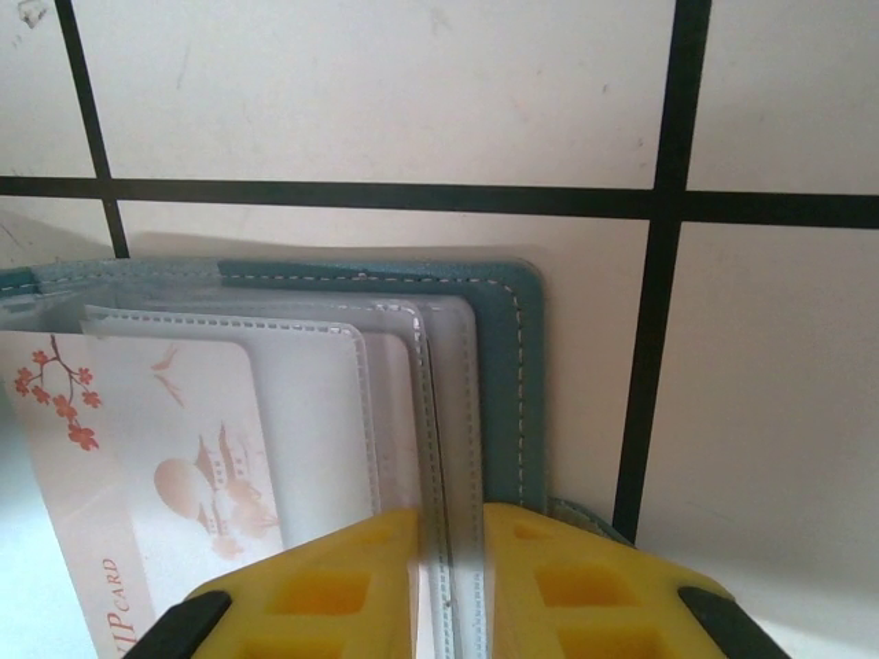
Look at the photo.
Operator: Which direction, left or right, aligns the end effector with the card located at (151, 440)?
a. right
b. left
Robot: b
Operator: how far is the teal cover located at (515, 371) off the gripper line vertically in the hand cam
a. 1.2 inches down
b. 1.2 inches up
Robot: b
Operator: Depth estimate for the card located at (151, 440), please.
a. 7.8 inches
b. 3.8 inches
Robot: b
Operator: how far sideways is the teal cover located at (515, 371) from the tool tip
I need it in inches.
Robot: 0.4 inches to the right
